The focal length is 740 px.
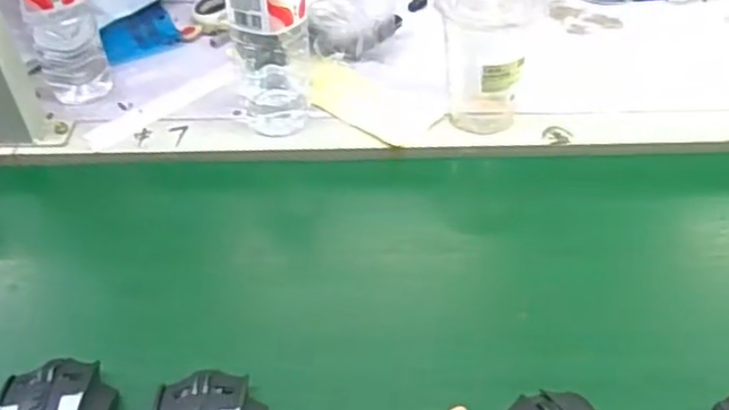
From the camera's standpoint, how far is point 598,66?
30.21 inches

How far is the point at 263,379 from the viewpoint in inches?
20.79

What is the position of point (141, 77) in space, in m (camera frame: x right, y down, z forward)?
(-0.234, -0.133, 0.775)

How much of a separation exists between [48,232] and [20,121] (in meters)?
0.137

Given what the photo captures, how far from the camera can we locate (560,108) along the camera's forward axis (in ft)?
2.370

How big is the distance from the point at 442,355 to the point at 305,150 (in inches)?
9.65

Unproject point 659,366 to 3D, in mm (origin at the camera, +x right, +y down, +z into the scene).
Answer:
(206, 113, 512)

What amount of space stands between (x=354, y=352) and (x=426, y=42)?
383 millimetres

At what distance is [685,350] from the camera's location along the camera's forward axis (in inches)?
20.59

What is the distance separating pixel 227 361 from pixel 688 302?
35.0cm

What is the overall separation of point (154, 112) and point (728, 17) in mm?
641

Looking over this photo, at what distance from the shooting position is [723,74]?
0.762 m

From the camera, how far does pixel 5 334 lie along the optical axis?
55.3 centimetres

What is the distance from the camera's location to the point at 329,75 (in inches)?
29.83

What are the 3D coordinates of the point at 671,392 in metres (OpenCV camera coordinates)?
(0.207, 0.127, 0.494)

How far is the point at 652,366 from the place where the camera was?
1.681 ft

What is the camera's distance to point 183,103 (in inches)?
29.12
